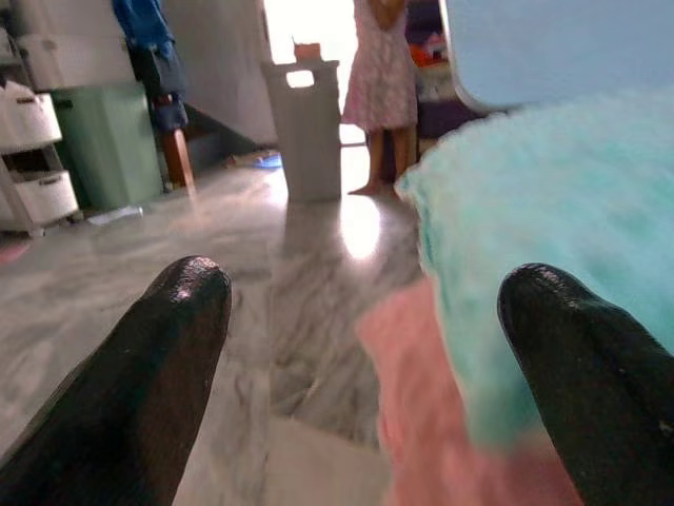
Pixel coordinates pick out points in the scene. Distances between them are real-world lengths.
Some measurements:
The Euclidean distance from pixel x=291, y=381 to pixel x=596, y=451 measures 80.1 cm.
The straight-line distance between pixel x=445, y=286 and pixel x=503, y=71 is 29.6 cm.
The range from the camera to pixel x=596, y=451 is 7.0 cm.
In camera coordinates, pixel x=445, y=286 has a depth of 13.5 cm.
Looking at pixel x=629, y=276 and pixel x=178, y=430, the one further back is pixel x=629, y=276.
Pixel x=291, y=381 is at a depth of 83.0 cm.
The distance from the camera to pixel x=503, y=71 is 35.8 cm.
Measured point to point, pixel x=476, y=45 and pixel x=629, y=276 are 30.6 cm apart.
